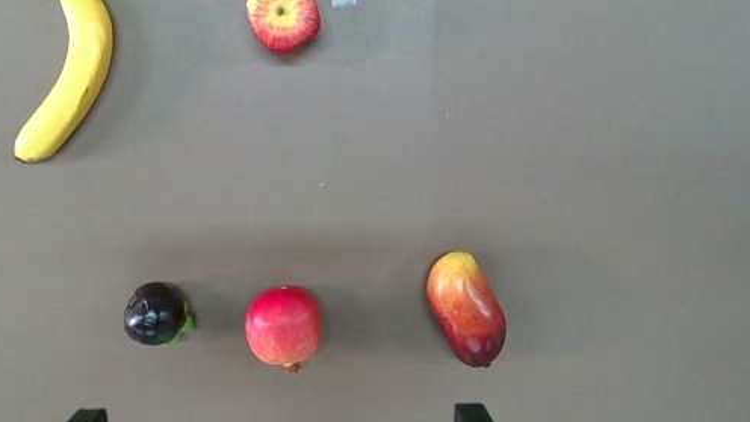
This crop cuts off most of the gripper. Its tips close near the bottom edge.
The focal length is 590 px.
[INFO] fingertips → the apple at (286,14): 0.425 metres
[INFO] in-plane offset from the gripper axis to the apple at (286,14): left by 0.022 metres; up by 0.194 metres
